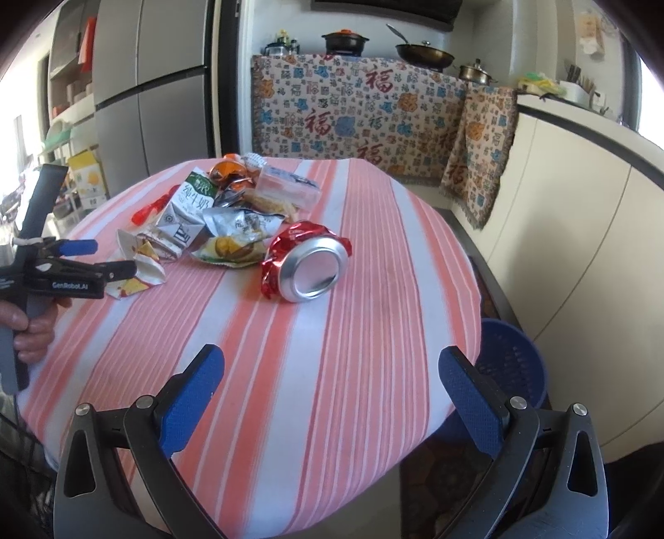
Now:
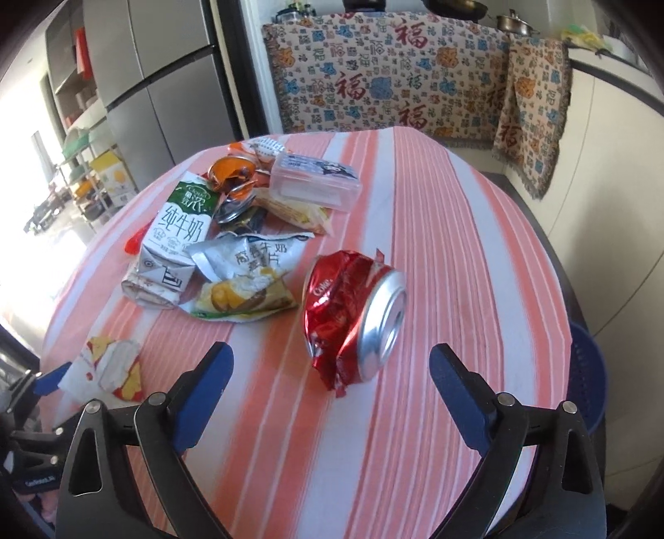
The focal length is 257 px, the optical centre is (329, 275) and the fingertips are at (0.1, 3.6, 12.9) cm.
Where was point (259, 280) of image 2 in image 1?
[252, 235]
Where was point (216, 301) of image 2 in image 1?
[219, 247]
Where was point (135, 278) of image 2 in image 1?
[149, 232]
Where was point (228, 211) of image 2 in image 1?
[226, 197]
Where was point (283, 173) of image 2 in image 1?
[267, 177]
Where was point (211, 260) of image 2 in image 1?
[216, 222]
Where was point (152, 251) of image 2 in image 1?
[176, 208]
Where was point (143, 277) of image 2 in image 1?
[158, 232]
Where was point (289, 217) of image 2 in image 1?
[269, 207]
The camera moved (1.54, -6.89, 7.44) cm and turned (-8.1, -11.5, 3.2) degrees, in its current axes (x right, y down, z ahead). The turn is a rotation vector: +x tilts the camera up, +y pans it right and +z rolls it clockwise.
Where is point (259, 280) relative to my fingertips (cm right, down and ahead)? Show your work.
Same point in image 1: (252, 235)
Lens distortion: small
Corrected for the turn = (252, 235) rotated by (8.1, 11.5, -3.2) degrees = (301, 202)
Shift in y = 202 - 280 = -78 px
Pixels from centre = 202 - 275 = -73 px
Depth = (focal length * move down - pixels from centre * move ahead) / shift = (257 * (-6.89) - (-73) * 7.44) / (-78) = (-1770.73 - (-543.12)) / (-78) = -1227.61 / (-78) = 15.7 cm
Right of the camera = (x - centre x) * depth / focal length = (259 - 329) * 15.7 / 257 = -4.3 cm
Down from the camera = (y - centre y) * depth / focal length = (280 - 275) * 15.7 / 257 = 0.3 cm
Offset = (right, down, depth) - fingertips = (-4.3, 0.3, 15.7) - (0.1, 3.6, 12.9) = (-4.4, -3.3, 2.8) cm
If I closed now, would that point be between the fingertips? no
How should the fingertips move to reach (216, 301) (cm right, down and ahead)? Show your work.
Same point in image 1: (219, 247)
Lens distortion: small
Corrected for the turn = (219, 247) rotated by (8.1, 11.5, -3.2) degrees = (272, 217)
Shift in y = 217 - 301 = -84 px
Pixels from centre = 217 - 275 = -58 px
Depth = (focal length * move down - pixels from centre * move ahead) / shift = (257 * (-6.89) - (-58) * 7.44) / (-84) = (-1770.73 - (-431.52)) / (-84) = -1339.21 / (-84) = 15.9 cm
Right of the camera: about -7.6 cm
Down from the camera: about 1.7 cm
Offset = (right, down, depth) - fingertips = (-7.6, 1.7, 15.9) - (0.1, 3.6, 12.9) = (-7.7, -1.9, 3.0) cm
If I closed now, would that point be between the fingertips? no
